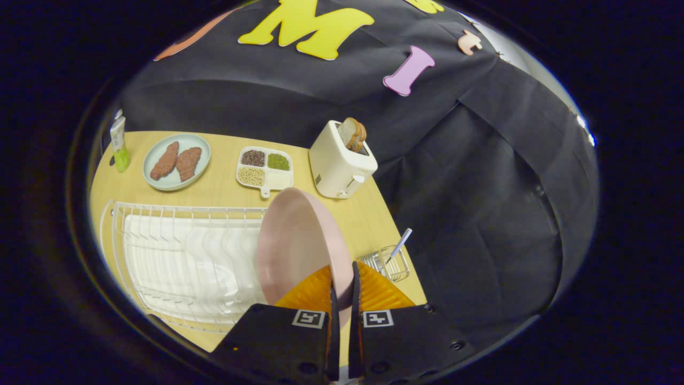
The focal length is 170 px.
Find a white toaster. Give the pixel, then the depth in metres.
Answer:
[339, 163], 0.423 metres

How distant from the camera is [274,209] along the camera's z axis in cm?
22.6

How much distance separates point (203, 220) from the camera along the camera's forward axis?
0.259m

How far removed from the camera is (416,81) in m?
0.548

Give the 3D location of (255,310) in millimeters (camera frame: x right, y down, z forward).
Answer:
(-46, 65, 57)

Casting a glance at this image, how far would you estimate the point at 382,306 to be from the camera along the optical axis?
7.5 centimetres

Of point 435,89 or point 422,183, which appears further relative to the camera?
point 422,183

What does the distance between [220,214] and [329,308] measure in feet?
1.122

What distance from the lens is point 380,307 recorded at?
7.4 cm

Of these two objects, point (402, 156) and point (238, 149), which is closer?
point (238, 149)

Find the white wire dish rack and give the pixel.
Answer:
[181,262]

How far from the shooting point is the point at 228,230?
0.284m

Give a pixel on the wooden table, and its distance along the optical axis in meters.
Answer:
[224,187], 0.346 meters

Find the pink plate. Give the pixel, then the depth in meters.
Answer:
[294,246], 0.217 meters

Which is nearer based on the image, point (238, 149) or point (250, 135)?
point (238, 149)

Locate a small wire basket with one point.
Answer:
[387,263]

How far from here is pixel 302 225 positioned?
0.211m

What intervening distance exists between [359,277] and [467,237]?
3.015ft

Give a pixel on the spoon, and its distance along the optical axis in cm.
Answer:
(400, 244), 37.2 cm

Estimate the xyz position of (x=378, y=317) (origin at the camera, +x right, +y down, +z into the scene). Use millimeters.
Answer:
(15, 65, 60)

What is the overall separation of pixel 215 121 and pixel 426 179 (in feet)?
3.560

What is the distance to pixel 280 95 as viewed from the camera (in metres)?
0.458

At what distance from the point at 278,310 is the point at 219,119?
26.25 inches
